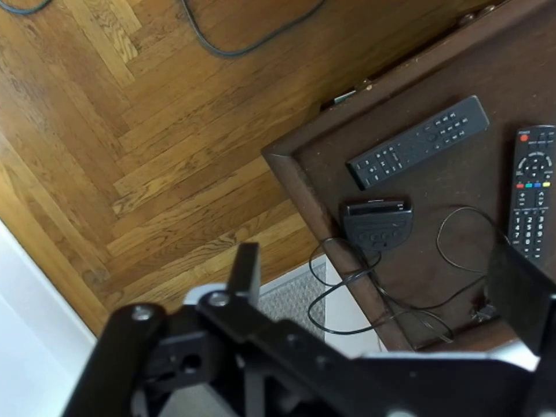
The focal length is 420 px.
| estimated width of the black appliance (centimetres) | 8.8 |
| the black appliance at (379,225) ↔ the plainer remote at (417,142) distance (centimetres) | 11.7 |
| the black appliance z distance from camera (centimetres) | 56.4 |
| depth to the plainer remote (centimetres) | 53.9 |
